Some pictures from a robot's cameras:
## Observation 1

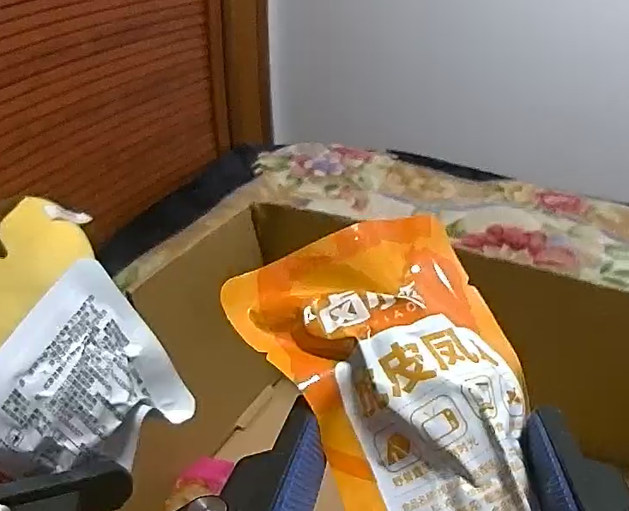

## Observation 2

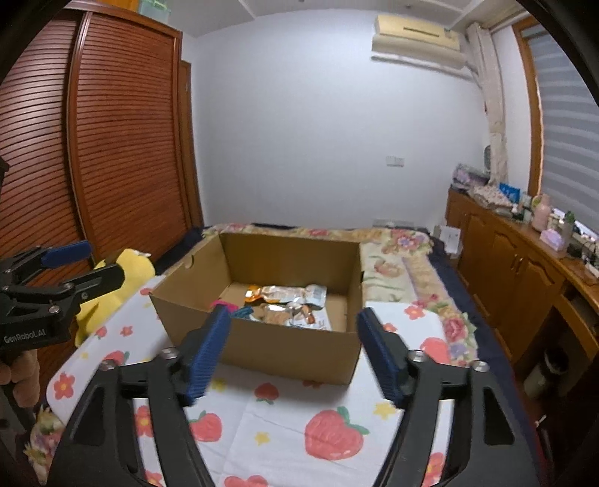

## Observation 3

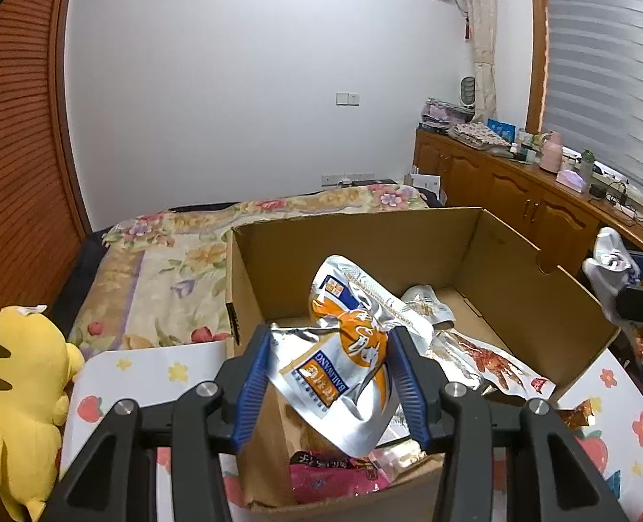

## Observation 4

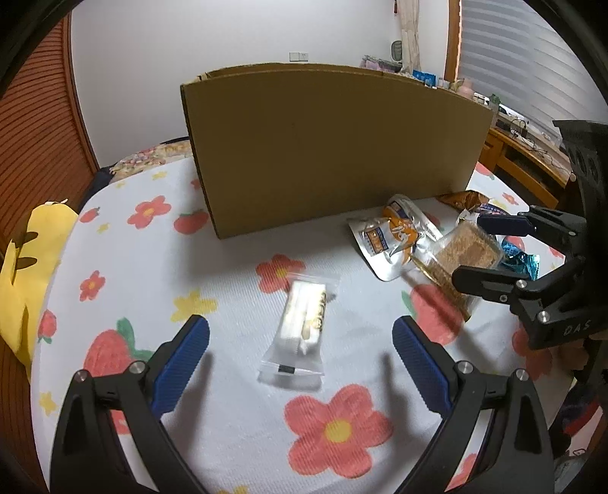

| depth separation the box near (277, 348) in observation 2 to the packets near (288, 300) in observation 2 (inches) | 6.8 |
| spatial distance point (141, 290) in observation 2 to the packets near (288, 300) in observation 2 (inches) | 14.8 |
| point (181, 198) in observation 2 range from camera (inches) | 48.0 |
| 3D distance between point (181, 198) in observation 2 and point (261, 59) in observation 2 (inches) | 59.9 |
